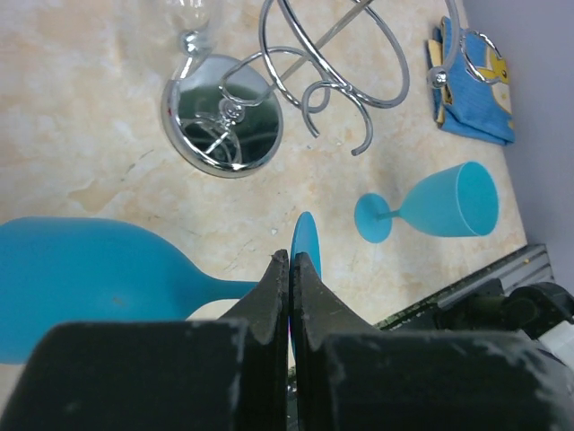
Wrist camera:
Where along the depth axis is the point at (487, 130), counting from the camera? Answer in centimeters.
Somewhere near 69.1 cm.
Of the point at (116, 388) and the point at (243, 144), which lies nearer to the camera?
The point at (116, 388) is in front.
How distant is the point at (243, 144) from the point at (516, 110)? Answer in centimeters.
About 67.2 cm apart.
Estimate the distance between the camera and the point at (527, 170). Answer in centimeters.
Approximately 77.0 cm.
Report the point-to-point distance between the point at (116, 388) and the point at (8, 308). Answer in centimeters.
They're about 16.4 cm apart.
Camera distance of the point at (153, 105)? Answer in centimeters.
Its depth is about 38.3 cm.
